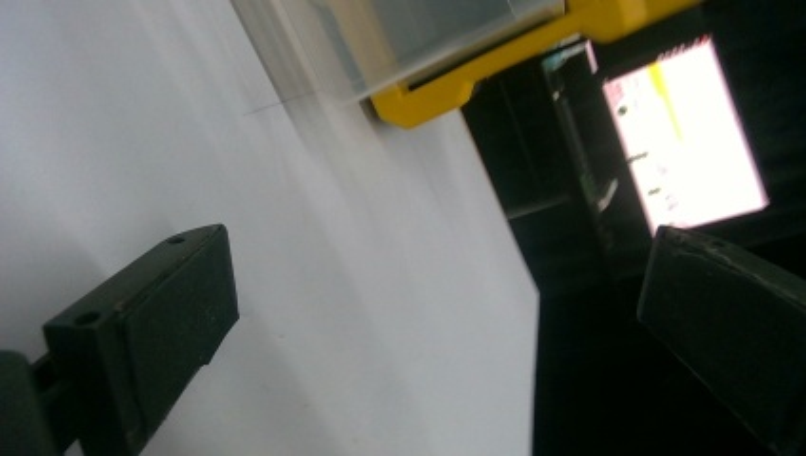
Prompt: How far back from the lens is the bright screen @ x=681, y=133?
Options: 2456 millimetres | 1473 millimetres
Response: 1473 millimetres

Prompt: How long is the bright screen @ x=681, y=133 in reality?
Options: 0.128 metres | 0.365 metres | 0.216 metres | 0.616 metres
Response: 0.616 metres

